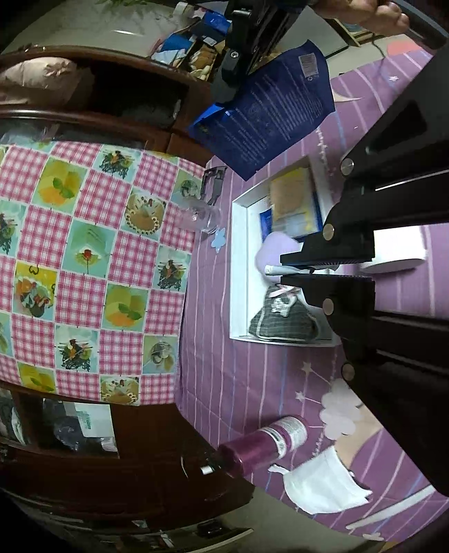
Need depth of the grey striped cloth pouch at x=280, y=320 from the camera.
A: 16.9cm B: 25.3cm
B
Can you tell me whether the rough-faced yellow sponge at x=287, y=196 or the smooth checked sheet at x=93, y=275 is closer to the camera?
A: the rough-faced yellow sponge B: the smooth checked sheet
A
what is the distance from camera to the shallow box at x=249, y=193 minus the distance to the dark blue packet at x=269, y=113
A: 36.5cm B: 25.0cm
B
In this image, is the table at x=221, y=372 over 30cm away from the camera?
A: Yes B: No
A
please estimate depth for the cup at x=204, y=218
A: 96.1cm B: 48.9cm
B
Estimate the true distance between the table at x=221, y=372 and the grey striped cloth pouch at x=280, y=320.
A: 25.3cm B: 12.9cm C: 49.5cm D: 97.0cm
A
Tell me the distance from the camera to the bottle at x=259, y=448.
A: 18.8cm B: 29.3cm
A
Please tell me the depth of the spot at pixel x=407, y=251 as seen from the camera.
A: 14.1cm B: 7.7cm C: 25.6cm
A
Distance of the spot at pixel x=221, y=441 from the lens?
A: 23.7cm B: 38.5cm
B
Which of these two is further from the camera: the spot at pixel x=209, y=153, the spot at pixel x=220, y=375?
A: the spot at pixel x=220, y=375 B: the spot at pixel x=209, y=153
B
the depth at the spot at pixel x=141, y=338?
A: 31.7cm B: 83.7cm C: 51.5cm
C
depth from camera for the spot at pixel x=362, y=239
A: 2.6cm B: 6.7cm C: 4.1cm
B
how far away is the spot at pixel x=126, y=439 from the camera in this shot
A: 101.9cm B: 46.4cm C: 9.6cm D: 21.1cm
B
